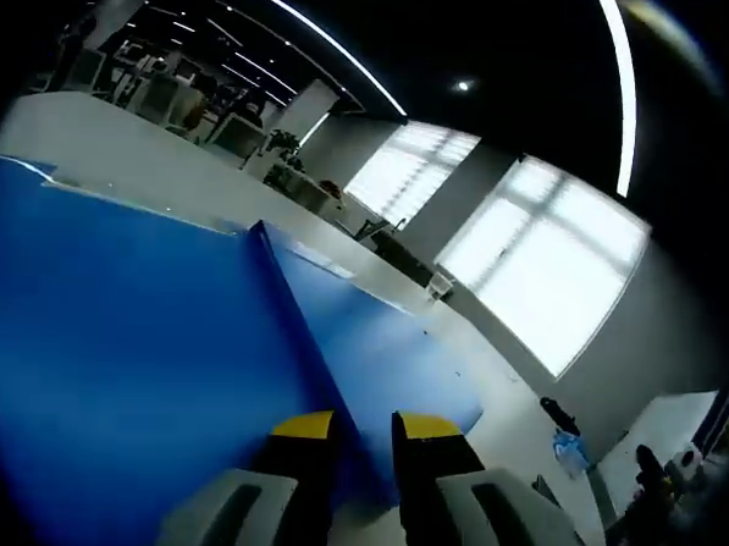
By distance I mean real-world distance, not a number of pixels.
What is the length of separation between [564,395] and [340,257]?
2120 mm

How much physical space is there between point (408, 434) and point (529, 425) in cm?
61.6

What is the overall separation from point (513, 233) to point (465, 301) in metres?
0.864

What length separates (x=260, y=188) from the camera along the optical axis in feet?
1.818

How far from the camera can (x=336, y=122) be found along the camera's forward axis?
6.459 m

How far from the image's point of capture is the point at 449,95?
2957 mm

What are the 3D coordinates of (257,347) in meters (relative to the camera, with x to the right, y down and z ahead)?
(-0.055, 0.037, 0.119)

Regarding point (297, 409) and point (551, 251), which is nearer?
point (297, 409)

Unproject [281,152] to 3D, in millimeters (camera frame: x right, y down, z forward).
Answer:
(-1080, -1595, 2992)

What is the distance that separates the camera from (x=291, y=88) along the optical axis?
5.249 m

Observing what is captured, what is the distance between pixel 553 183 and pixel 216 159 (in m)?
2.946

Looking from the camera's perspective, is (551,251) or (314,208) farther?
(314,208)

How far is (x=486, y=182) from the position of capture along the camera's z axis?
2.713 m

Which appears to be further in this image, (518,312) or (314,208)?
(314,208)

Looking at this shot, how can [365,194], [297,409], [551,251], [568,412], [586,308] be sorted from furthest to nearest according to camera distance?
[365,194], [551,251], [586,308], [568,412], [297,409]

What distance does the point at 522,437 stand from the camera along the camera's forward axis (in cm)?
34.3

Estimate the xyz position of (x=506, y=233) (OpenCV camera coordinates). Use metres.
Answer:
(1.448, -0.426, 2.348)

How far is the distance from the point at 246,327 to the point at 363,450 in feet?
0.282

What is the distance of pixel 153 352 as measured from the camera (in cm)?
7.8

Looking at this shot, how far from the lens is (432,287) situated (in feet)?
3.299

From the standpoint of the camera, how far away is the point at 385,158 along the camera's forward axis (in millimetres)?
4307

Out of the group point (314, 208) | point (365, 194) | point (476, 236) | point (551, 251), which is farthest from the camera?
point (365, 194)

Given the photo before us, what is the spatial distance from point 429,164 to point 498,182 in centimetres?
123.6
